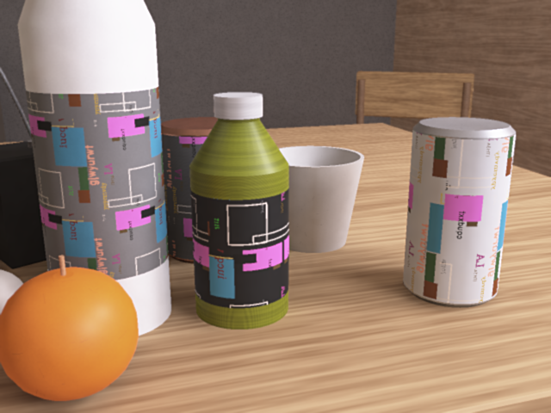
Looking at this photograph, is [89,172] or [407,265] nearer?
[89,172]

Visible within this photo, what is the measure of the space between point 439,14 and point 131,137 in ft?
11.437

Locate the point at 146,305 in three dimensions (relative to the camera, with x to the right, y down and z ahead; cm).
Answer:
(-8.0, 6.2, 36.9)

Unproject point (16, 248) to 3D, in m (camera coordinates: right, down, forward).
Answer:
(-0.205, 0.033, 0.468)

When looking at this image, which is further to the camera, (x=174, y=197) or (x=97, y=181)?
(x=174, y=197)

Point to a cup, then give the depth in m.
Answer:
(321,196), 0.481 m

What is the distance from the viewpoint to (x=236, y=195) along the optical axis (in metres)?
0.351

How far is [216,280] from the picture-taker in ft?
1.213

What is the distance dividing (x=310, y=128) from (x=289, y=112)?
2639 mm

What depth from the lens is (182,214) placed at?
1.533 ft

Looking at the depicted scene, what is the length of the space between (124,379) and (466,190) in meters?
0.235

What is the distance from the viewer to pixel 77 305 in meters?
0.282

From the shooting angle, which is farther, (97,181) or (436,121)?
(436,121)

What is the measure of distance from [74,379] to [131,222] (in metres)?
0.100

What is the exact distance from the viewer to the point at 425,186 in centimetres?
39.1

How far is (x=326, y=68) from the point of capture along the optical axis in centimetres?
375.2

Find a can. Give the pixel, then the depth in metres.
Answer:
(457, 209), 0.382 metres

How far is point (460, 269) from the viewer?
39.3 cm

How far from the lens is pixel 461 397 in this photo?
30.6 centimetres
